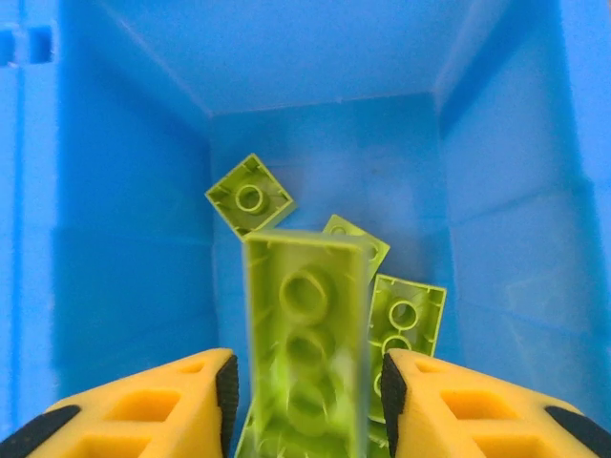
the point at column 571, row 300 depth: 9.3 cm.
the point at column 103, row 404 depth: 6.4 cm.
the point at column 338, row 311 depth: 10.1 cm.
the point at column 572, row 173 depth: 8.9 cm.
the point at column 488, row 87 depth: 13.3 cm.
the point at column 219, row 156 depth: 20.7 cm.
